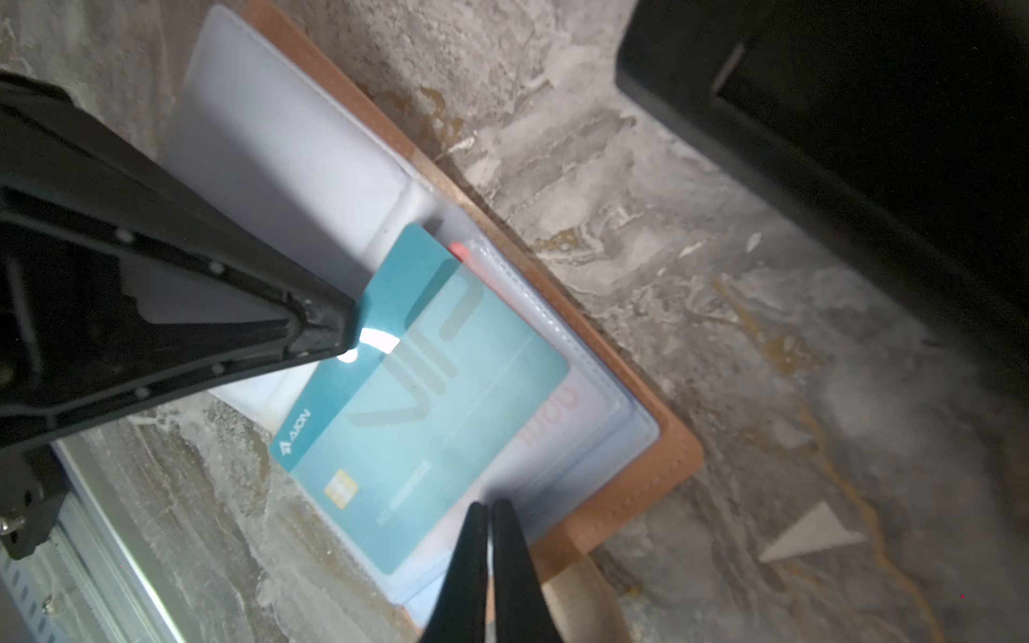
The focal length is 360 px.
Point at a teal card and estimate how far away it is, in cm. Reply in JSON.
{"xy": [402, 420], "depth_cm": 9.9}
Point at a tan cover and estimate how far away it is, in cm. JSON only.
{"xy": [673, 458], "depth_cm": 8.6}
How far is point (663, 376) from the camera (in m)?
0.086
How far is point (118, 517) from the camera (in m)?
0.180
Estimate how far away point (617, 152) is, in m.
0.085
